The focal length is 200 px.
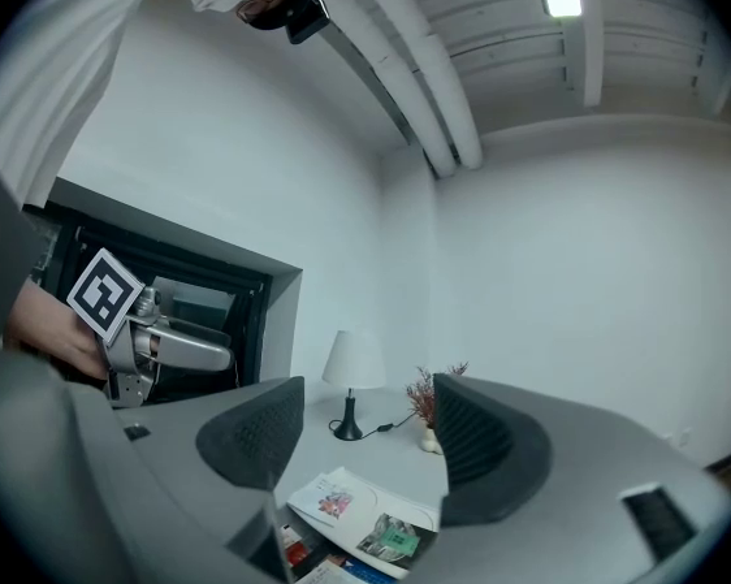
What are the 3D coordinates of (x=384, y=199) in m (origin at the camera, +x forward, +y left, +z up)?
(1.398, -0.144, 0.707)

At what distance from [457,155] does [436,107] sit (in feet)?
1.334

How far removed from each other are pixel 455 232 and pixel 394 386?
1.076 m

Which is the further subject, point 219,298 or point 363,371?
point 219,298

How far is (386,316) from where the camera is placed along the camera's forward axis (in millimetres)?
1220

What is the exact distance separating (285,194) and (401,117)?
133.8 centimetres

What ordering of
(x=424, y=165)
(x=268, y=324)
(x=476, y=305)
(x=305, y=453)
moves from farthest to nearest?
(x=424, y=165) → (x=476, y=305) → (x=268, y=324) → (x=305, y=453)

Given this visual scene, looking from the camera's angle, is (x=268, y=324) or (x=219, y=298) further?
(x=219, y=298)

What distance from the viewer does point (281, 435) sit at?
73 millimetres

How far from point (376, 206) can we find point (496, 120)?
1.161 m

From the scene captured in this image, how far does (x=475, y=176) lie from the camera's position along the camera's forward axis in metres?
1.172

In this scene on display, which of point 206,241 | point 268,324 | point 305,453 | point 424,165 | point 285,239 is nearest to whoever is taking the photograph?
point 305,453

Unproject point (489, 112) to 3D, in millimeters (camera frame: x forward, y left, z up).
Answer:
(1002, -963, 1375)

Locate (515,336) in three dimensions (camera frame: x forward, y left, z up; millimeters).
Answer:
(919, -830, -256)

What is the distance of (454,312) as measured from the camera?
45.54 inches

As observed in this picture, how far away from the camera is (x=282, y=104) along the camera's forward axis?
714 mm

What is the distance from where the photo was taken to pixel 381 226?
1.369m

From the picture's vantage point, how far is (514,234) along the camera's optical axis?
38.76 inches

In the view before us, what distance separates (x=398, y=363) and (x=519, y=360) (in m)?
0.687

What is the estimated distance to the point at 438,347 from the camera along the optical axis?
1.099m

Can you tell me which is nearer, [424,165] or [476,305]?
[476,305]

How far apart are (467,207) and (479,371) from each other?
1067 mm

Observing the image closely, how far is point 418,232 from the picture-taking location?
119.4cm
